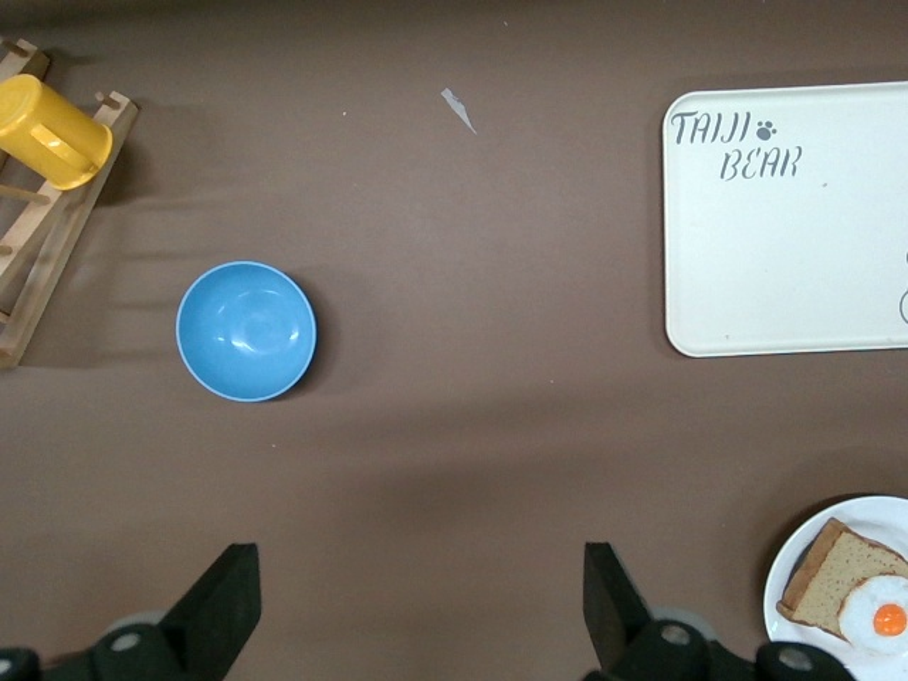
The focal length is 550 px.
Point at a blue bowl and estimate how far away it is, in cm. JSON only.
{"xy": [244, 318], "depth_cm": 55.7}
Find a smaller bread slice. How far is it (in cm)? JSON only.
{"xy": [843, 559], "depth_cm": 54.5}
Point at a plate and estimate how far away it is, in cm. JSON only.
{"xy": [877, 518], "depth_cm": 56.0}
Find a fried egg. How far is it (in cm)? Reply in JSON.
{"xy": [874, 609], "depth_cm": 55.2}
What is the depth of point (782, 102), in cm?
54.4
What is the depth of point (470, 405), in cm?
57.6
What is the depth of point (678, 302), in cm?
56.3
